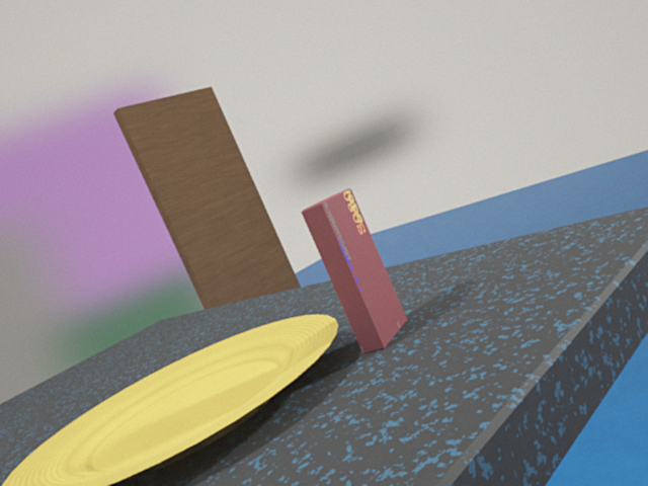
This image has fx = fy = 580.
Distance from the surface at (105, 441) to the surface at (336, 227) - 170 mm
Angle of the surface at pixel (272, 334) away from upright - 79°
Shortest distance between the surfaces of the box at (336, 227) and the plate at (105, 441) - 8 mm
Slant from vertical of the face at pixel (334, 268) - 0°
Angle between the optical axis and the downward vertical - 85°
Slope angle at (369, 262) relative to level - 90°
